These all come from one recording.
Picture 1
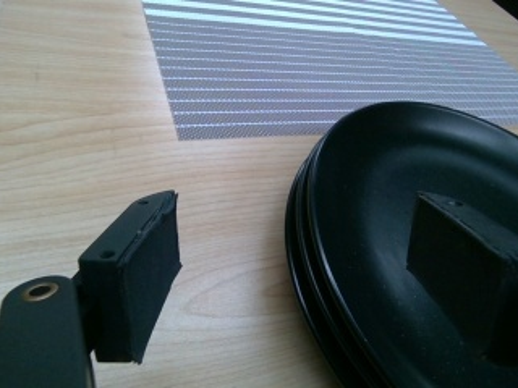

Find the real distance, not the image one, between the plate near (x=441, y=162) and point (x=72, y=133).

about 23.0 cm

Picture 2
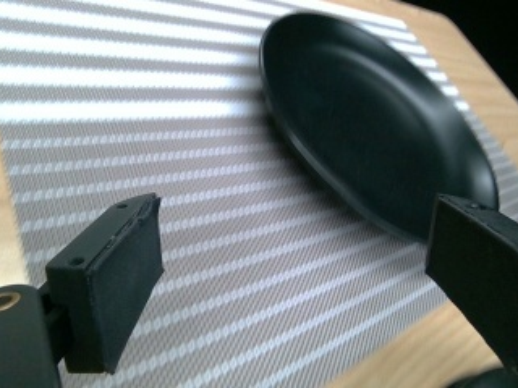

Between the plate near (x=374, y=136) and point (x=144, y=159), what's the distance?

about 17.5 cm

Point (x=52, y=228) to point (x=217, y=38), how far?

about 17.6 cm

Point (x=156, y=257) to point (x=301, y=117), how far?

about 16.4 cm

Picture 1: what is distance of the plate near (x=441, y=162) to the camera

about 22.8 cm

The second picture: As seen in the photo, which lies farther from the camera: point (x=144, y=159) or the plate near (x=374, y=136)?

the plate near (x=374, y=136)

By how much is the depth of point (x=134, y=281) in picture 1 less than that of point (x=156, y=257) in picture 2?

2.3 cm

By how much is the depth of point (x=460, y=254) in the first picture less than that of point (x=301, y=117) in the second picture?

15.2 cm

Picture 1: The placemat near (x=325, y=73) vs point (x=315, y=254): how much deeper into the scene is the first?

about 17.3 cm

